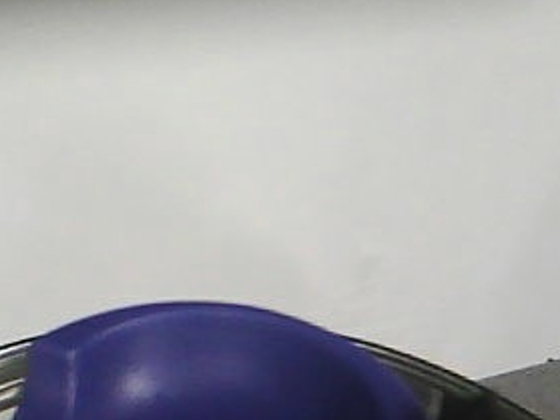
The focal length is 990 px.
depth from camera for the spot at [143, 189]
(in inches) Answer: 17.7
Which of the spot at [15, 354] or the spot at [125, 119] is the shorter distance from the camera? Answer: spot at [15, 354]
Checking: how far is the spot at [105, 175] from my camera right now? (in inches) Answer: 17.2
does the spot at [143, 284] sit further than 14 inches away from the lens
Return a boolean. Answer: true
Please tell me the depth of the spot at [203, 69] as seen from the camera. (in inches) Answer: 17.2
